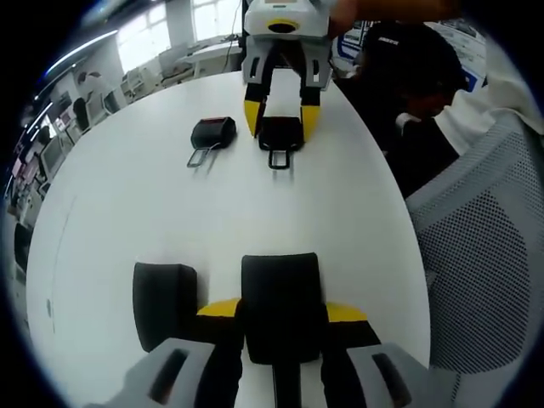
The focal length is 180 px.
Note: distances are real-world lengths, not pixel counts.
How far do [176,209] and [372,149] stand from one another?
0.26 meters

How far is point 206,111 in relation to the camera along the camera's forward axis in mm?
263

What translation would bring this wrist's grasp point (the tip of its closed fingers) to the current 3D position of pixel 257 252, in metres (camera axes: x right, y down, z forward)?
(-0.021, -0.029, 0.030)

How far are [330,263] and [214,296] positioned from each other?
0.320 ft

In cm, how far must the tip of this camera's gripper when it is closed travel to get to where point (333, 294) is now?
4.2

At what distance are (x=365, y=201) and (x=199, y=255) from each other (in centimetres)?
16.7

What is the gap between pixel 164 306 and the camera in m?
0.09

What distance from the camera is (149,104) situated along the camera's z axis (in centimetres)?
33.3

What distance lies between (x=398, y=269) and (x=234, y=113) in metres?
0.31

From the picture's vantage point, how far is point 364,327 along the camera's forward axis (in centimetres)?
6.9

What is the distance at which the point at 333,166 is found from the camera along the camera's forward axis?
0.19 metres

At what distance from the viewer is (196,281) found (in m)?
0.13

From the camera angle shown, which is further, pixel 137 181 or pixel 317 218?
pixel 137 181

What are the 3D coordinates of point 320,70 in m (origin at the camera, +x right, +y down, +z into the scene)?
(0.045, -0.159, 0.143)

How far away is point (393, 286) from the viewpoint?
0.419 feet

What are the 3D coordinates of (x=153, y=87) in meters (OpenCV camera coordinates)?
(-1.949, -1.999, 1.734)

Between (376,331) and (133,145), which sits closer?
(376,331)

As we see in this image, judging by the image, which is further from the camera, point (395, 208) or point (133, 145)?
point (133, 145)

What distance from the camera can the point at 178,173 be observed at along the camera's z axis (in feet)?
0.62

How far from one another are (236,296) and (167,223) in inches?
3.98

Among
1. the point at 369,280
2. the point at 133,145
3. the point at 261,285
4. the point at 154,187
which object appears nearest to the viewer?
the point at 261,285

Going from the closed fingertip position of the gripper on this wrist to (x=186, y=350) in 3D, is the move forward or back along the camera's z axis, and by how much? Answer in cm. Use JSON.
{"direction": "back", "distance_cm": 6.7}

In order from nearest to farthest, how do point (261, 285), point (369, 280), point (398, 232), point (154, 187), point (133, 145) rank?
1. point (261, 285)
2. point (369, 280)
3. point (398, 232)
4. point (154, 187)
5. point (133, 145)

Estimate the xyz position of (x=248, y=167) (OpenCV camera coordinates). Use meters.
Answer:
(-0.033, -0.053, 0.190)

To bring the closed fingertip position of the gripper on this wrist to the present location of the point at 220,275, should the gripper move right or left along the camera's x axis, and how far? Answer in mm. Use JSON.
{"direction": "left", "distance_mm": 51}

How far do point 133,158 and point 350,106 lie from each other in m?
0.39

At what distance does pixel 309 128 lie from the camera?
0.19 metres
